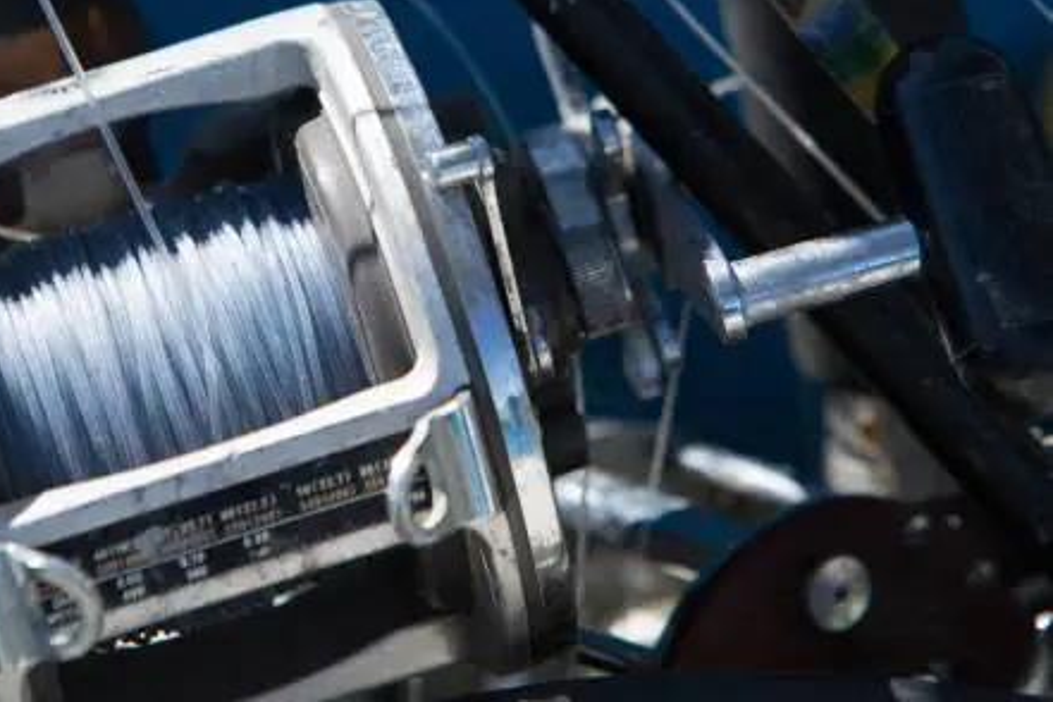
### Give me a length estimate for the metal bar seen at column 824, row 271.
27 millimetres

### Judging by the image, how wide do you think the metal bar seen at column 824, row 271 is?
9 millimetres

### Depth to the metal bar seen at column 824, row 271, please.
424 millimetres

